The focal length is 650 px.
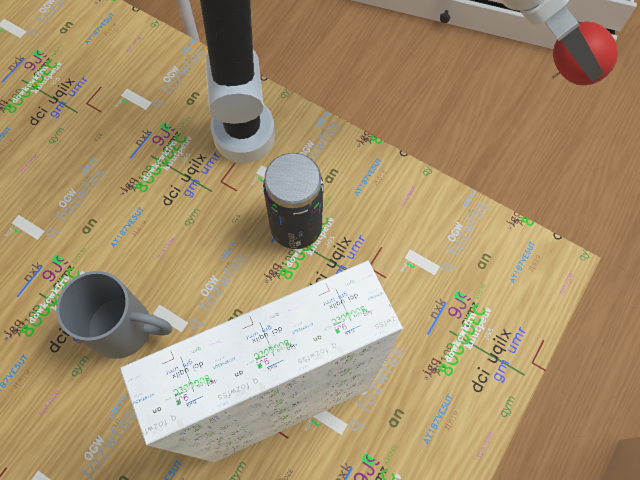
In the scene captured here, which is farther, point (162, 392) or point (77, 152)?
point (77, 152)

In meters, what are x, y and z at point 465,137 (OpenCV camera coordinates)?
(0.362, -0.255, 1.615)

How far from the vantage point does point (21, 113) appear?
85.3cm

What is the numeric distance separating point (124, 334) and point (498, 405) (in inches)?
16.31

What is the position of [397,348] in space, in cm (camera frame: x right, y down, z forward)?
(8.9, 12.4, 74.5)

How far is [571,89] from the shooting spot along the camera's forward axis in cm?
166.7

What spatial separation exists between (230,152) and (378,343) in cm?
41.9

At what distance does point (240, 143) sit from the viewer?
0.799 m

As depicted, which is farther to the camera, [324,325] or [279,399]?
[279,399]

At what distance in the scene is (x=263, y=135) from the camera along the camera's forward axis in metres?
0.803

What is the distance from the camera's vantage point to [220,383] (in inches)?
16.91

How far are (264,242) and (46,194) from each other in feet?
0.923

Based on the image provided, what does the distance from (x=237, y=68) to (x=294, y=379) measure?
362mm

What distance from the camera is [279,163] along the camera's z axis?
0.677 m

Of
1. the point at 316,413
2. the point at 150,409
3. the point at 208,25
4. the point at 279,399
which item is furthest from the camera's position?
the point at 316,413

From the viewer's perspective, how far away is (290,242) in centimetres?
76.1

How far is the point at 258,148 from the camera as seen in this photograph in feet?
2.632
